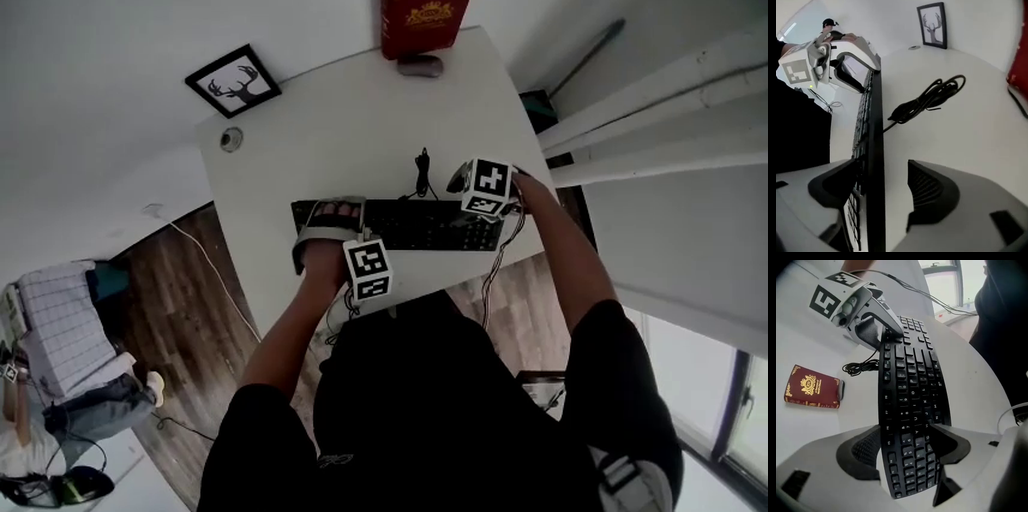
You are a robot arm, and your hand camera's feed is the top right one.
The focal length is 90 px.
the surface at x=886, y=170 distance from viewpoint ... 5.9 in
depth to the surface at x=907, y=135 ... 6.9 in
the surface at x=822, y=65 depth estimate ... 3.8 in
the surface at x=940, y=164 z distance from camera ... 5.5 in
camera range to the surface at x=922, y=81 ... 9.3 in
camera range to the surface at x=927, y=120 ... 7.1 in
